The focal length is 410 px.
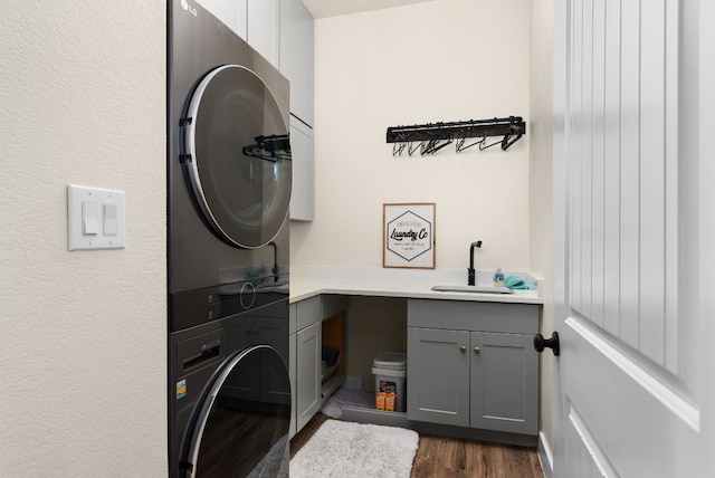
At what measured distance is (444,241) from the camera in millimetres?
2990

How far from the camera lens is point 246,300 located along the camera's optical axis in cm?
128

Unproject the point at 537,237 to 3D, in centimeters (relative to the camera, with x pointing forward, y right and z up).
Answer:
(238, 104, 1)

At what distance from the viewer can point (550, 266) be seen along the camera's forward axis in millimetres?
1907

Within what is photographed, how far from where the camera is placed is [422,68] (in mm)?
3047

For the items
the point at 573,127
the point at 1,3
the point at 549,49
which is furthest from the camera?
the point at 549,49

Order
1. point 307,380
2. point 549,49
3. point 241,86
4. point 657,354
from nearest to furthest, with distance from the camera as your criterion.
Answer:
point 657,354 → point 241,86 → point 549,49 → point 307,380

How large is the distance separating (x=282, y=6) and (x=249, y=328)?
2224mm

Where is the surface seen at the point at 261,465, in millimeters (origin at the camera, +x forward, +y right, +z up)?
(1352, -313, -742)

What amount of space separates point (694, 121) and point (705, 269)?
5.9 inches

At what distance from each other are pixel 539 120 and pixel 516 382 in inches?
57.7

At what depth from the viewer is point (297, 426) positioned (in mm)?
2227

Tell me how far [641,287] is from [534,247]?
2.13 meters

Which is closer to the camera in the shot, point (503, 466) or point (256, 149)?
point (256, 149)

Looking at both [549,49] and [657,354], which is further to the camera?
[549,49]

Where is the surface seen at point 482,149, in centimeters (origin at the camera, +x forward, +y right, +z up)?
(289, 87, 63)

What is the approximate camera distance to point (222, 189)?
1139 millimetres

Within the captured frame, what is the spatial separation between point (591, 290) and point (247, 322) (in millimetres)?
959

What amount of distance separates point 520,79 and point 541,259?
1338 mm

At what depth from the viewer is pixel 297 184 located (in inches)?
117

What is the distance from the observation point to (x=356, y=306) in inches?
126

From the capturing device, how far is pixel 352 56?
3.20m

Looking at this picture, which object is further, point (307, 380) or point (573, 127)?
point (307, 380)
